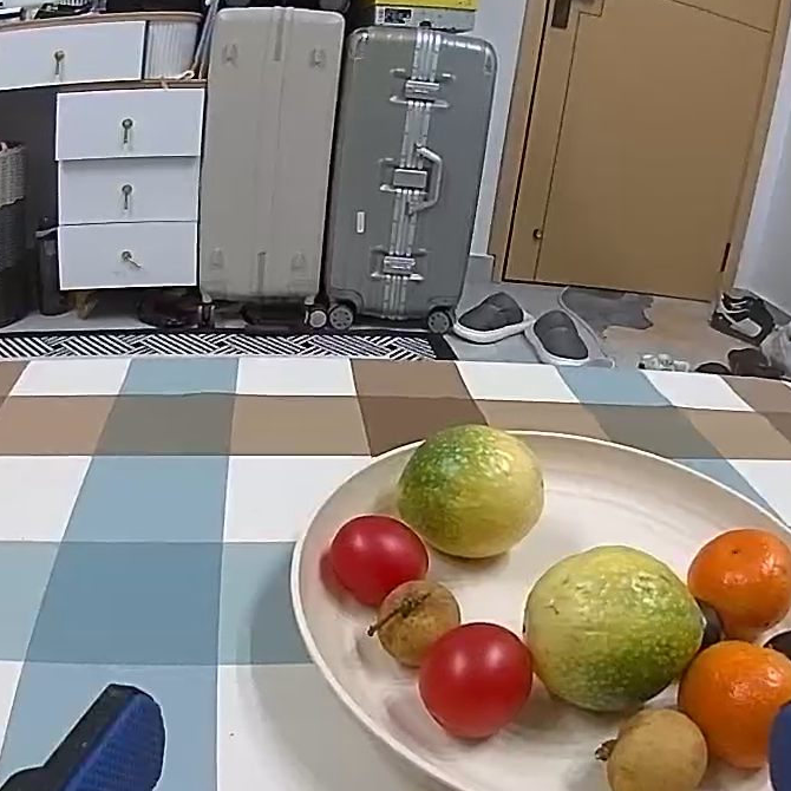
Question: To bring the red tomato located at (474, 678) into the middle of the view after focusing on the tan round fruit located at (658, 757), should I tell the operator to pan right or left?
Answer: left

Question: To close the gap between the red tomato located at (474, 678) and the tan round fruit located at (658, 757) by moving only the tan round fruit located at (658, 757), which way should the arm slide it in the image, right or left?
Answer: left

